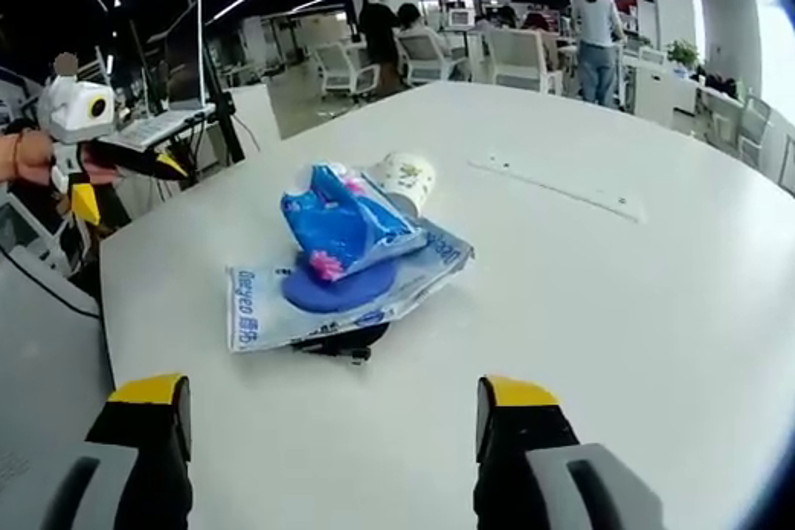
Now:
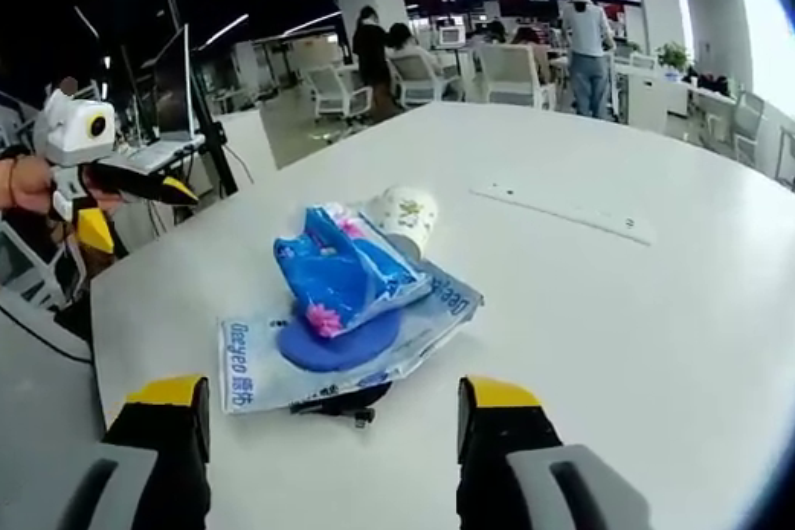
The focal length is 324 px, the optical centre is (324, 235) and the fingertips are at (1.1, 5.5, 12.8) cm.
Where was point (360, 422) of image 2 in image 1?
[357, 360]
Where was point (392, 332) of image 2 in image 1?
[389, 278]
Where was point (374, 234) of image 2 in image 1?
[375, 193]
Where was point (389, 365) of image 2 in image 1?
[385, 305]
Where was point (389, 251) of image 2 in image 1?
[388, 208]
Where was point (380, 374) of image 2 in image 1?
[376, 313]
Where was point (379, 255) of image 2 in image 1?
[379, 210]
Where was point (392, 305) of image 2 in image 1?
[389, 253]
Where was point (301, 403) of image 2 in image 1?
[302, 341]
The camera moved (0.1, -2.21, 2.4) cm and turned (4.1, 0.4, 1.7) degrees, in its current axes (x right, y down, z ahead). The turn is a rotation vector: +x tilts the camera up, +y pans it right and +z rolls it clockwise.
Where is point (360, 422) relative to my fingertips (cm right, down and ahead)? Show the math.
In image 1: (357, 360)
Lens distortion: too large to triangulate
Depth ≈ 19.6 cm
Right of the camera ≈ 2.5 cm
Down from the camera ≈ 12.9 cm
Offset = (right, down, depth) − fingertips = (2.5, 12.9, 19.6) − (1.1, 5.5, 12.8) = (1.4, 7.4, 6.8) cm
Between the fingers? no
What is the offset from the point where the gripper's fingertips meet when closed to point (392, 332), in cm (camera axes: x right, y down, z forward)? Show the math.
In image 1: (389, 278)
Lens distortion: too large to triangulate
Depth ≈ 24.0 cm
Right of the camera ≈ 5.3 cm
Down from the camera ≈ 7.5 cm
Offset = (right, down, depth) − fingertips = (5.3, 7.5, 24.0) − (1.1, 5.5, 12.8) = (4.2, 2.0, 11.2) cm
Between the fingers? no
